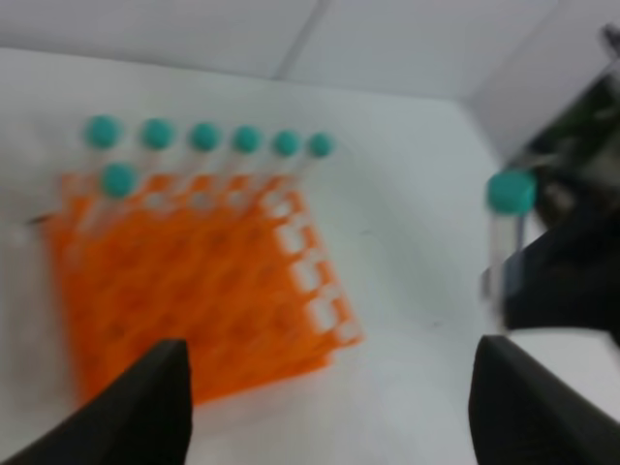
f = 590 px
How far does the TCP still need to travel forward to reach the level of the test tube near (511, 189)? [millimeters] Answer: For the fingertips to be even with the test tube near (511, 189), the arm must advance 162 mm.
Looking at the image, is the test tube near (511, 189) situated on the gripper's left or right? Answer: The test tube near (511, 189) lies to the gripper's right.
